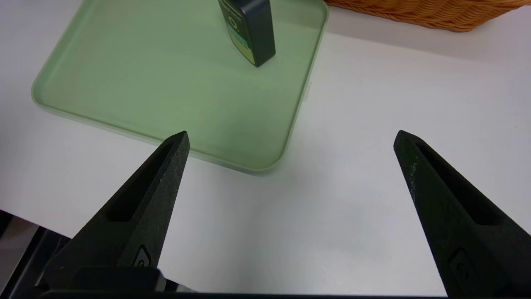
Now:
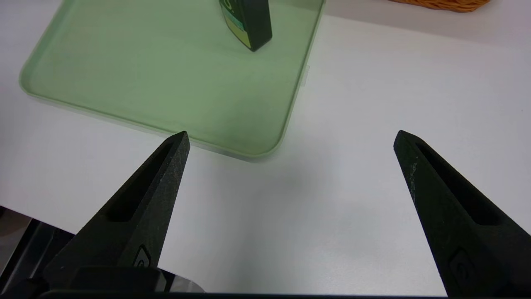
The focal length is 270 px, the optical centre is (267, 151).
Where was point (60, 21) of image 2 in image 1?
[72, 35]
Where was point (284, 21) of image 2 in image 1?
[287, 38]
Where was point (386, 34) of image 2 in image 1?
[385, 52]
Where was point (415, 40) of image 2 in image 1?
[413, 58]
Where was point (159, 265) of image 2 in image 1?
[163, 275]
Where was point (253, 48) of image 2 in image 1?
[257, 64]
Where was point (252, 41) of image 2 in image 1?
[256, 58]
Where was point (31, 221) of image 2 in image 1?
[38, 228]
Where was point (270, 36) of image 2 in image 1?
[274, 53]
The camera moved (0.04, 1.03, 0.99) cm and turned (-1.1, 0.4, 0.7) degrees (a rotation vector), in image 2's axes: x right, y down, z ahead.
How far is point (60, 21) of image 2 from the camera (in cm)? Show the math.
In image 1: (72, 35)
Lens distortion: small
Corrected for the turn = (72, 35) rotated by (1.1, -0.4, -0.7) degrees = (66, 31)
Disparity in y = 31 - 21 = 10 px
Pixels from centre = 31 - 151 = -120 px
Depth = (focal length * move down - pixels from centre * move ahead) / disparity = (270 * 1.03 - (-120) * 0.99) / 10 = (278.1 - (-118.8)) / 10 = 396.9 / 10 = 39.7 cm
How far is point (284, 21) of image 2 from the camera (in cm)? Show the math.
In image 1: (287, 38)
Lens distortion: small
Corrected for the turn = (287, 38) rotated by (1.1, -0.4, -0.7) degrees = (284, 32)
Disparity in y = 32 - 21 = 11 px
Pixels from centre = 32 - 151 = -119 px
Depth = (focal length * move down - pixels from centre * move ahead) / disparity = (270 * 1.03 - (-119) * 0.99) / 11 = (278.1 - (-117.81)) / 11 = 395.91 / 11 = 36.0 cm
